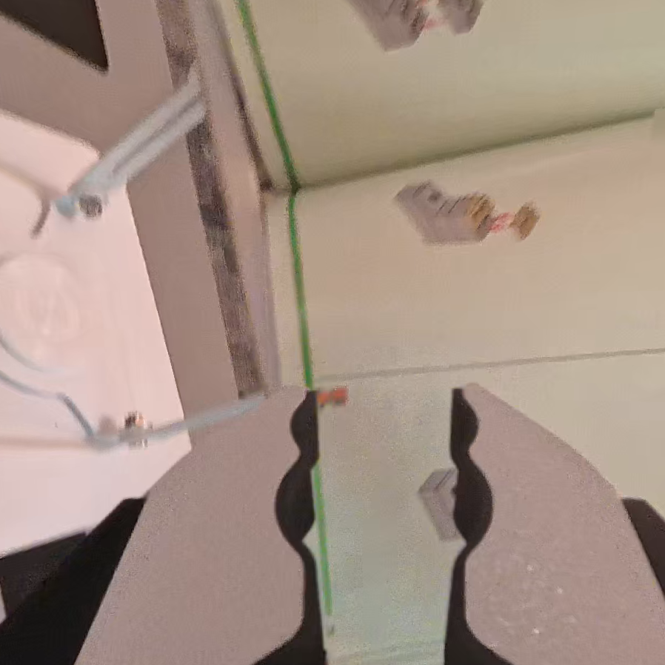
Query: From the camera, how far is the spot at x=375, y=418? A rough figure will do.
Result: around 0.19 metres
Query: how far is it the spot at x=595, y=251 to the spot at x=538, y=442
A rough figure will do.
Result: around 0.11 metres
Query: Give me the depth of the spot at x=538, y=442. A rough figure will do.
Result: around 0.10 metres
Query: Looking at this photo, what's the depth of the spot at x=387, y=657? A rough figure will do.
Result: around 0.19 metres
Query: Please determine whether the spot at x=73, y=343 is closer to the camera than the spot at x=396, y=566.
Result: no
Query: How far back from the lens is the spot at x=565, y=515? A rough figure will do.
Result: around 0.08 metres
Query: Along the viewing direction, how far away is the spot at x=595, y=251? A rough figure will do.
Result: around 0.19 metres
Query: What is the true 3D distance from the spot at x=387, y=657 to the spot at x=396, y=566? A rough figure will do.
Result: around 0.04 metres
